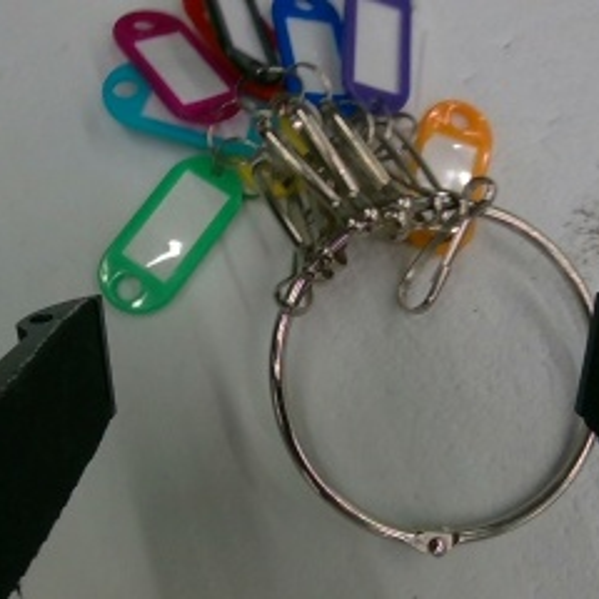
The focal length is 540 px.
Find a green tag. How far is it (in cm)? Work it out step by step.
Pixel: (170, 235)
Edges: (114, 306), (224, 167)
Apparent size = √((224 - 114)² + (306 - 167)²) = 177 px
Real size ≈ 4.8 cm
Depth = focal length × real size / apparent size = 540 × 4.8 / 177 = 14.6 cm
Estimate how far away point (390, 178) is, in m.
0.133
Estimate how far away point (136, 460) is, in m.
0.133
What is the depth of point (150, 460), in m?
0.134
